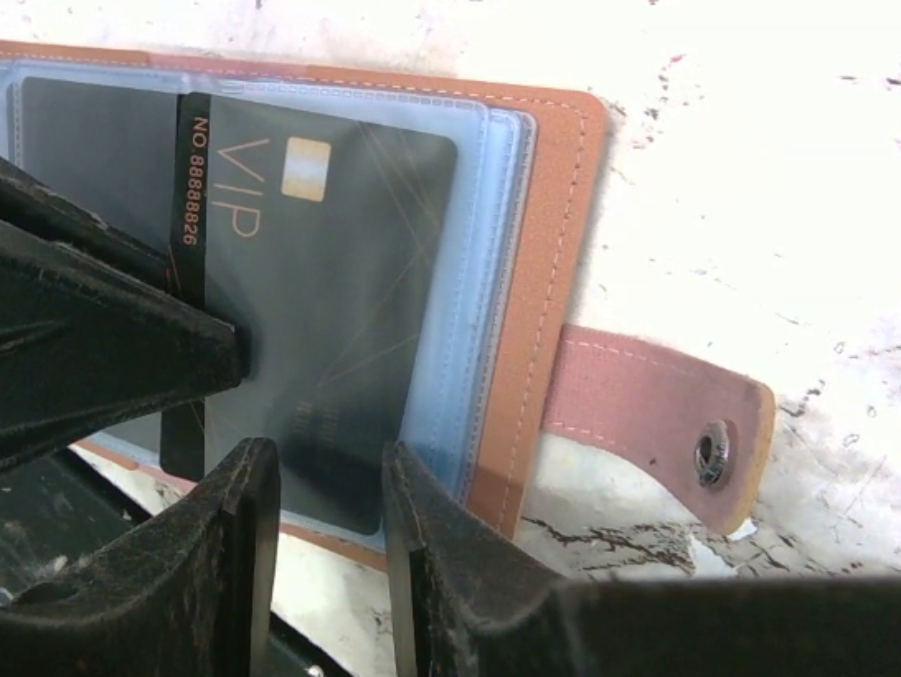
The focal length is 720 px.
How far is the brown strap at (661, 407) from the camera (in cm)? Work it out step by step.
Actual size ≈ 2.1 cm
Opposite edges: (639, 468), (682, 354)
Size in pixels = √((682 - 639)² + (468 - 354)²) = 122 px
Depth = focal length · actual size / size in pixels = 720 · 2.1 / 122 = 12.4 cm
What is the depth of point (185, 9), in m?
0.161
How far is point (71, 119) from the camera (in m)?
0.167
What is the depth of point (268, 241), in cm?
14.4
